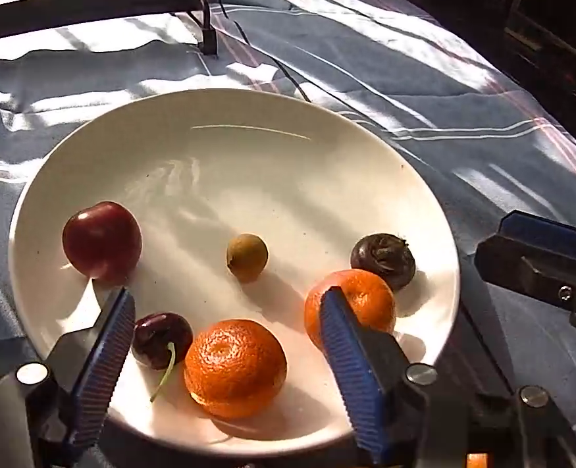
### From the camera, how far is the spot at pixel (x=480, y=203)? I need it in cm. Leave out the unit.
29.7

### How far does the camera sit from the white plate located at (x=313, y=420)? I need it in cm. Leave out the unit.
17.1

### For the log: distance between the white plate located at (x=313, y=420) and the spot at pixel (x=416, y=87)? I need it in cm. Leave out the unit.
40.5

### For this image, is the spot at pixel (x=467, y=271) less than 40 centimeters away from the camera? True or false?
True.

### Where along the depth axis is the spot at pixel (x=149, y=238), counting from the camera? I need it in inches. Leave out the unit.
9.0

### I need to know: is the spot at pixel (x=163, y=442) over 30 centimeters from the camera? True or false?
False.

